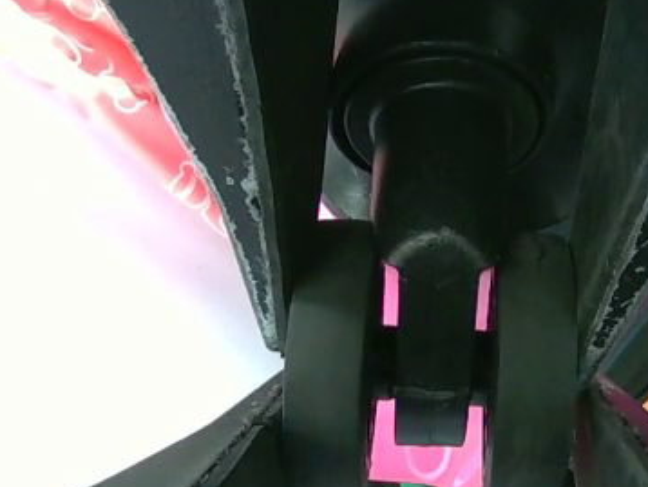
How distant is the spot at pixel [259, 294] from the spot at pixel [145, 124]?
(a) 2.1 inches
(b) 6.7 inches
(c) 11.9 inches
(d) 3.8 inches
c

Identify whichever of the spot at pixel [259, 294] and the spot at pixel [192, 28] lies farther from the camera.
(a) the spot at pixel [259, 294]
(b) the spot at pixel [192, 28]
a

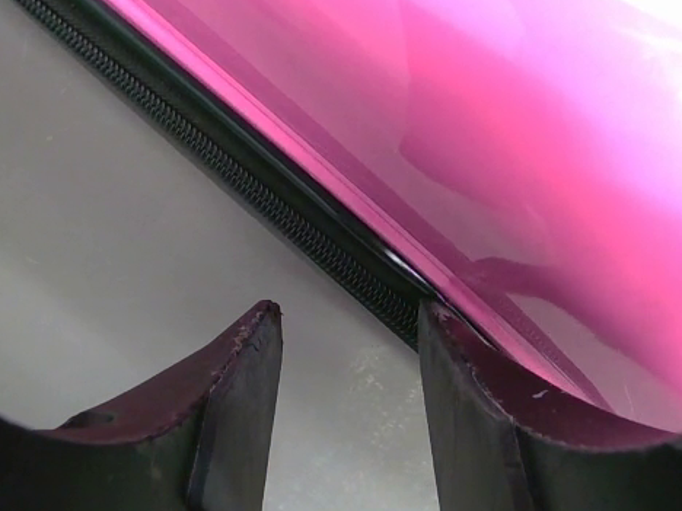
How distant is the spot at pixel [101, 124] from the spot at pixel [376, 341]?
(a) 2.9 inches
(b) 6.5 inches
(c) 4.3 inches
b

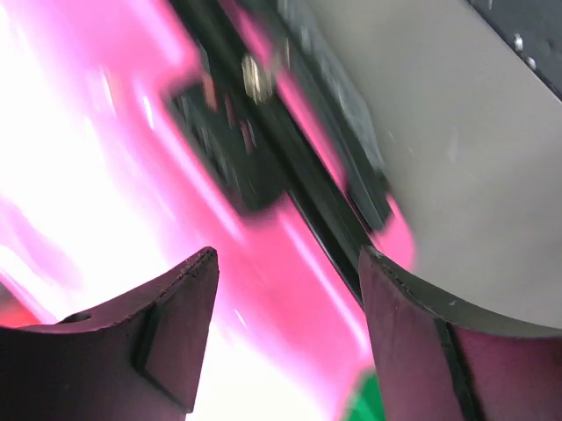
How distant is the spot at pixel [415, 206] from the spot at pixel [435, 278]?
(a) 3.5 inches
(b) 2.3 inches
a

